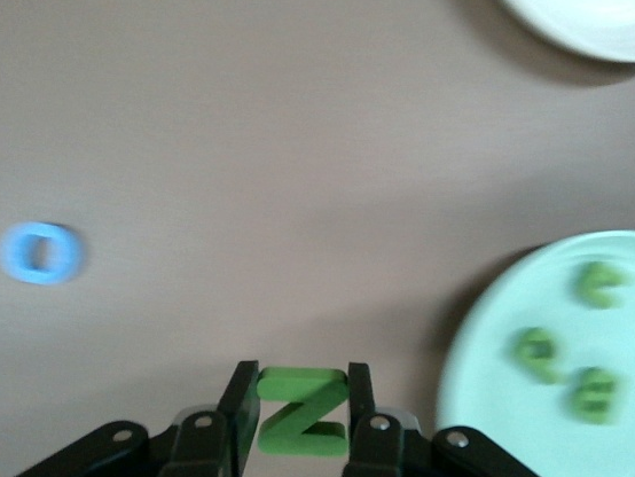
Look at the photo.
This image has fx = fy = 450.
Input: Which is at a greater distance from the camera, the green letter near (300, 413) or the point at (617, 305)?
Output: the point at (617, 305)
Input: Depth of the point at (345, 271) from the viewer in m?
Output: 0.248 meters
Input: is the camera less than 0.5 meters away from the point at (161, 171)
(Y/N)
Output: Y
Input: the depth at the point at (177, 365) in m?
Output: 0.242 meters
Input: camera to the point at (143, 349) distance pls
I need it in m.
Output: 0.241 meters
Input: From where this photo was taken, how far away is the point at (543, 247) in m?
Output: 0.255 meters
